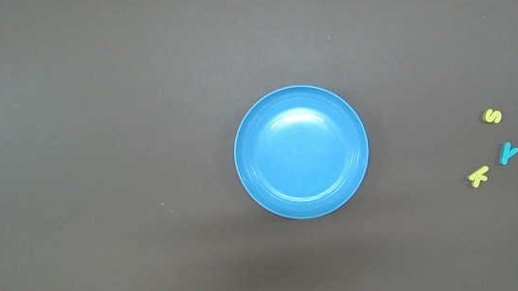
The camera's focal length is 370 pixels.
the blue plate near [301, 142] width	19.8 cm
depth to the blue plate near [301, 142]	56.3 cm
